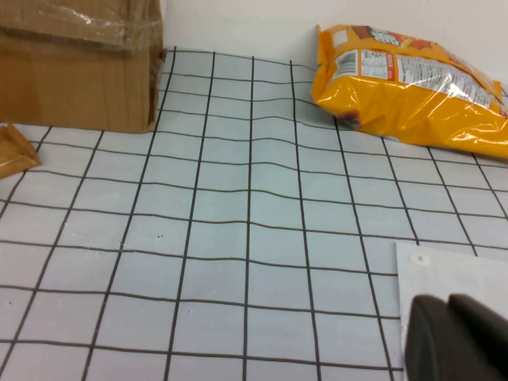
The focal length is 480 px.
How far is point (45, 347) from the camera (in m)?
0.31
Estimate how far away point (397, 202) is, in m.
0.45
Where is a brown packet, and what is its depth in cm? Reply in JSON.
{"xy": [18, 155], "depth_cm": 41.3}
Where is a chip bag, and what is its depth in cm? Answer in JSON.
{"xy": [395, 85], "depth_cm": 47.4}
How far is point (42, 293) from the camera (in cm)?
33.5
